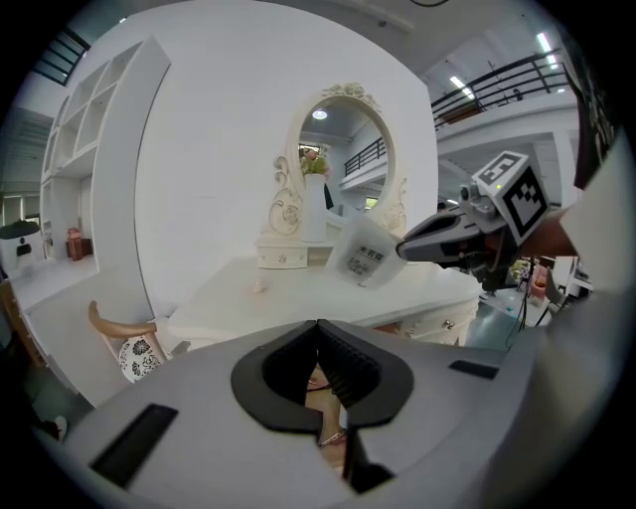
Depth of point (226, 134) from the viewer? 47.3 centimetres
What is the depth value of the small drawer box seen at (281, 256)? 48.5 centimetres
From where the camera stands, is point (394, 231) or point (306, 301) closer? Point (306, 301)
